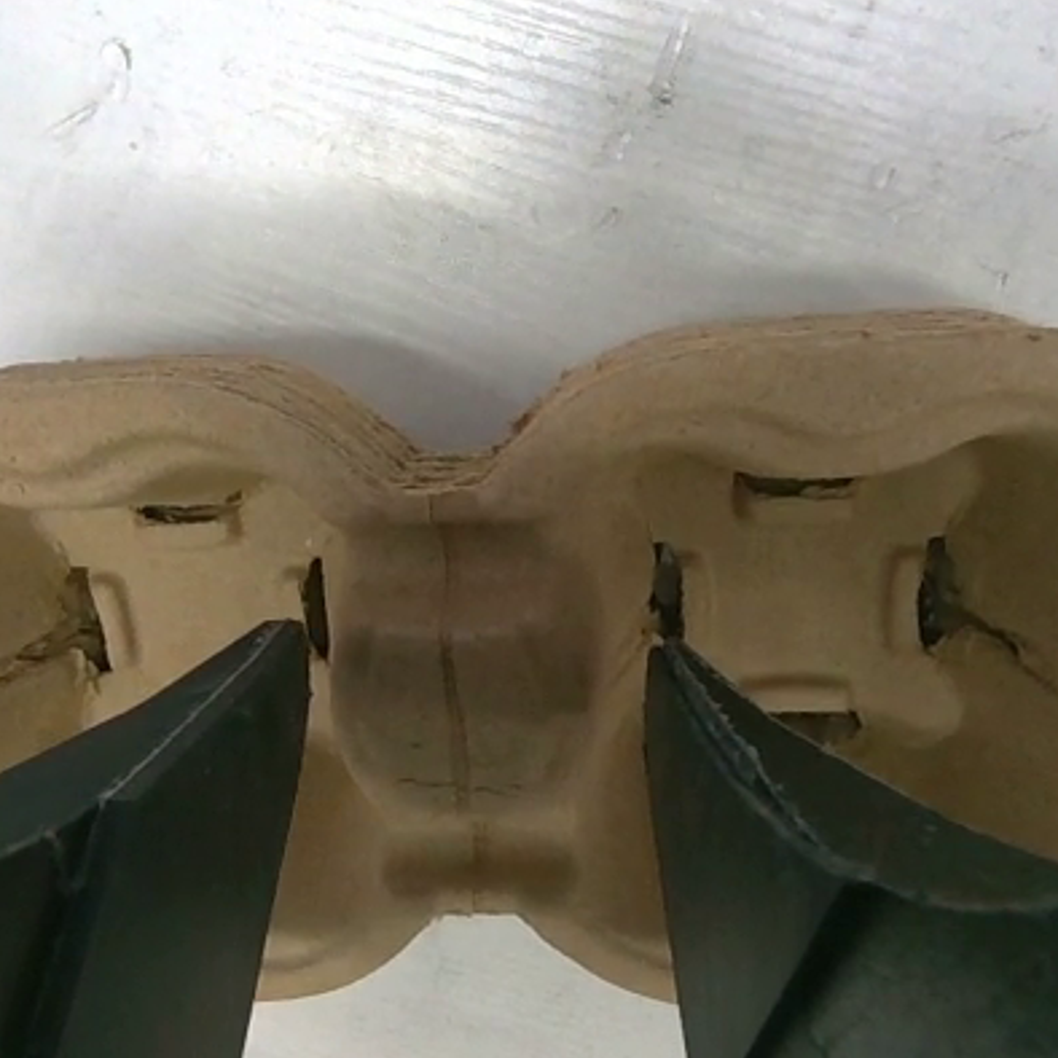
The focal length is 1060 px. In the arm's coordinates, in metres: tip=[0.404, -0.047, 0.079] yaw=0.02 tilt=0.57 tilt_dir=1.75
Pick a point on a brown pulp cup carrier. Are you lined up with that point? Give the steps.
Brown pulp cup carrier: pixel (970, 546)
Going straight down, the gripper lands at: (474, 645)
Error right in the image: about 0.078 m
Error up in the image: about 0.006 m
Image right, in the arm's axes = (cos(yaw), sin(yaw)) = (cos(0.02), sin(0.02)) = (1.000, 0.020)
Image up, in the arm's axes = (-sin(yaw), cos(yaw)) = (-0.020, 1.000)
Move = error right * image right + error up * image up = 0.078 * (1.000, 0.020) + 0.006 * (-0.020, 1.000) = (0.078, 0.008) m
Target = tip + move = (0.404, -0.047) + (0.078, 0.008) = (0.482, -0.039) m
Distance to move = sqrt(0.078^2 + 0.008^2) = 0.078 m
Lined up (within 0.02 m)? 0.078 >= 0.02, so no
